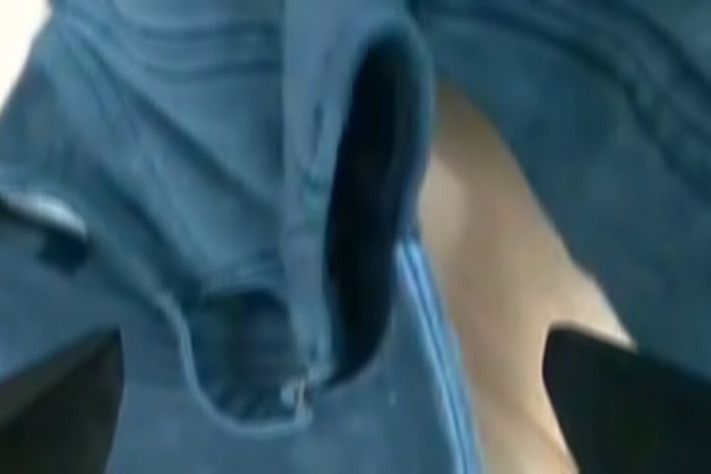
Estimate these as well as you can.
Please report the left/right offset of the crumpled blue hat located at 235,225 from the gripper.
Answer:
left by 25 millimeters
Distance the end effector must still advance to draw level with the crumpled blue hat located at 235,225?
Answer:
73 millimeters
